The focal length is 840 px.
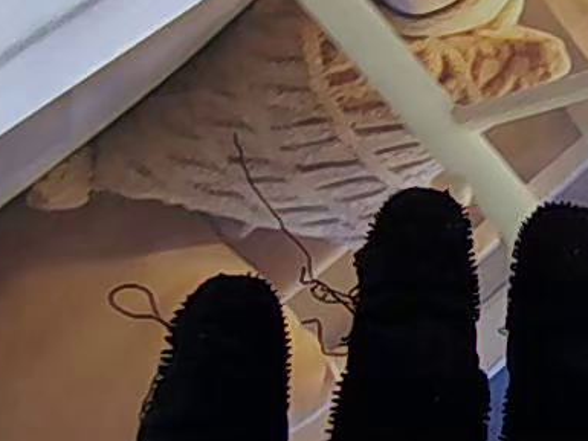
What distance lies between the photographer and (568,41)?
535 millimetres

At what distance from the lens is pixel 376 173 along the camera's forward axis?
53.6cm

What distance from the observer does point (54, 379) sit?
0.55 meters

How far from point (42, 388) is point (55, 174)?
124 millimetres

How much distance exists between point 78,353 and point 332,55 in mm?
232

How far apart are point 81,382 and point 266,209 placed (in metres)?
0.14

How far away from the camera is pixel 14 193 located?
55.2 centimetres

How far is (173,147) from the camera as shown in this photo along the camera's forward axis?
1.809 feet

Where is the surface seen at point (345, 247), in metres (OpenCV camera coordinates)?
(0.034, 0.017, 0.534)

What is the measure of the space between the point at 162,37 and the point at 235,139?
72 mm

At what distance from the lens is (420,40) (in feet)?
1.79

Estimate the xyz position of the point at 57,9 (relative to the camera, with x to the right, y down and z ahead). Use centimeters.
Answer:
(-8.7, -8.2, 36.4)

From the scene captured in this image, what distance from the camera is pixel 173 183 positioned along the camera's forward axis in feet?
1.80

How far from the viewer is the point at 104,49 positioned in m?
0.42

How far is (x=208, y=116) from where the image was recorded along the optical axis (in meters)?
0.55

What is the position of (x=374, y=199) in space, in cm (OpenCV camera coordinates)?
(5.1, -1.4, 53.3)

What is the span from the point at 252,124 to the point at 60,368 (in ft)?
0.59
